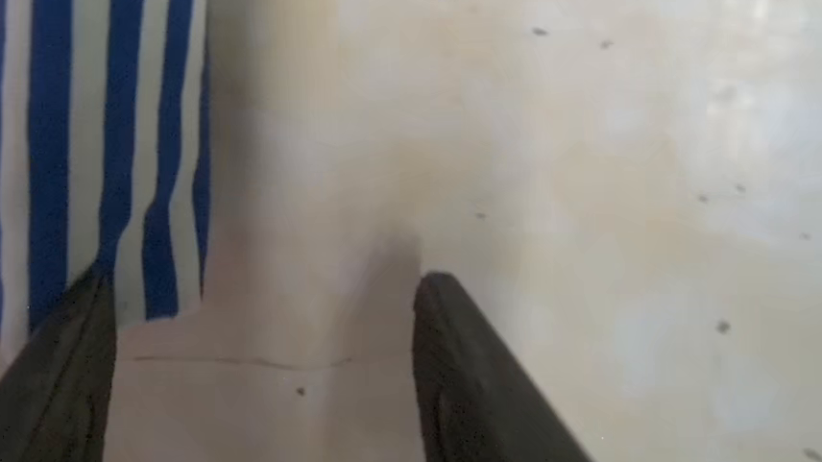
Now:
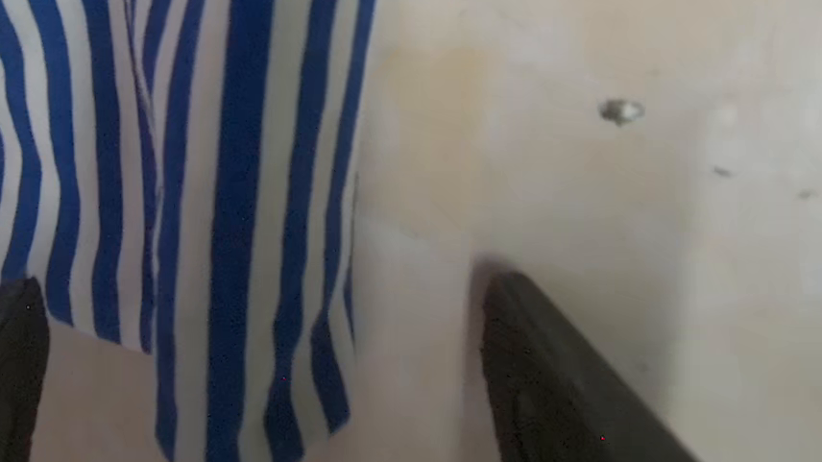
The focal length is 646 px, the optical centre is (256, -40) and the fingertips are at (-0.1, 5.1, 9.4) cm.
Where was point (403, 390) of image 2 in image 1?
[279, 268]
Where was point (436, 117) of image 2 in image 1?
[299, 6]
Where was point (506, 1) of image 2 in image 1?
out of view
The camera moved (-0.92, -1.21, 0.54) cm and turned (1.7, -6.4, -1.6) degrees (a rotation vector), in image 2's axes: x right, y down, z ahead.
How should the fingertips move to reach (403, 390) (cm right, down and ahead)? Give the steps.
In image 1: (279, 268)
Lens distortion: small
With the camera's turn undone = (279, 268) rotated by (-1.7, 6.4, 1.6) degrees = (344, 297)
Parallax in y = 297 - 390 = -93 px
Pixels from centre = 297 - (-40) = 337 px
Depth = (focal length * move down - pixels from centre * move ahead) / parallax = (646 * (-1.21) - 337 * 0.54) / (-93) = (-781.66 - 181.98) / (-93) = -963.64 / (-93) = 10.4 cm
Right of the camera ≈ 2.4 cm
Down from the camera ≈ 6.5 cm
From the fingertips = (right, down, depth) - fingertips = (2.4, 6.5, 10.4) - (-0.1, 5.1, 9.4) = (2.5, 1.4, 1.0) cm
Would the fingertips close on that exact spot? maybe
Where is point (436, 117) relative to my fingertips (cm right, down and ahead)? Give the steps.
In image 1: (299, 6)
Lens distortion: small
With the camera's turn undone = (299, 6) rotated by (-1.7, 6.4, 1.6) degrees = (371, 28)
Parallax in y = 28 - 117 = -89 px
Pixels from centre = 28 - (-40) = 68 px
Depth = (focal length * move down - pixels from centre * move ahead) / parallax = (646 * (-1.21) - 68 * 0.54) / (-89) = (-781.66 - 36.72) / (-89) = -818.38 / (-89) = 9.2 cm
Right of the camera = (x - centre x) * depth / focal length = (436 - 256) * 9.2 / 646 = 2.6 cm
Down from the camera = (y - centre y) * depth / focal length = (117 - (-40)) * 9.2 / 646 = 2.2 cm
From the fingertips = (right, down, depth) - fingertips = (2.6, 2.2, 9.2) - (-0.1, 5.1, 9.4) = (2.7, -2.9, -0.2) cm
Would the fingertips close on that exact spot? no
